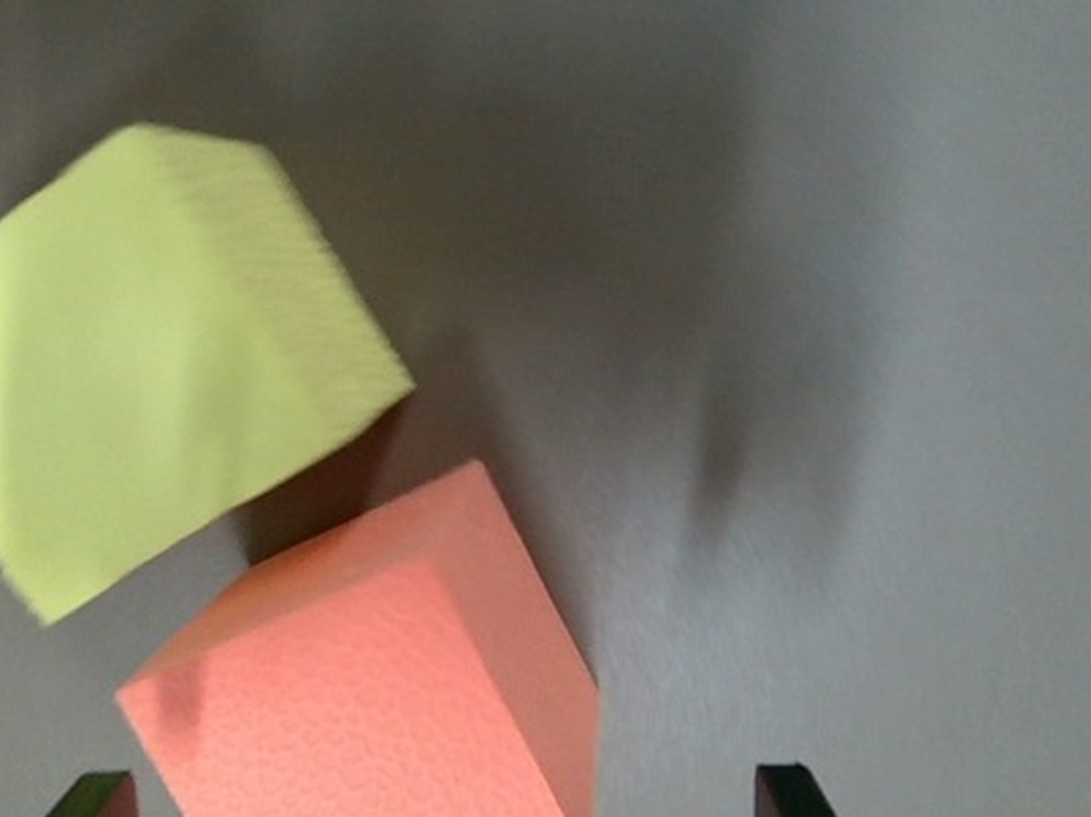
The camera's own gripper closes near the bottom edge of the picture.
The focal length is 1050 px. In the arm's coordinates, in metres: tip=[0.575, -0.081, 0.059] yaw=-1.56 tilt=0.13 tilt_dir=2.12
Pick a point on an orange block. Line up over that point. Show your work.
Orange block: at (364, 729)
Spot straight below the gripper: (457, 757)
Offset right in the picture ≈ -0.015 m
Offset up in the picture ≈ 0.005 m
Picture right, in the arm's axes = (cos(yaw), sin(yaw)) = (cos(-1.56), sin(-1.56)) = (0.011, -1.000)
Picture up, in the arm's axes = (-sin(yaw), cos(yaw)) = (1.000, 0.011)
Move = offset right · picture right + offset up · picture up = -0.015 · (0.011, -1.000) + 0.005 · (1.000, 0.011) = (0.005, 0.015) m
Goal = tip + move = (0.575, -0.081) + (0.005, 0.015) = (0.580, -0.066) m
Distance to move = √(0.005² + 0.015²) = 0.016 m
Already lined up (within 0.02 m)? 0.016 < 0.02, so yes
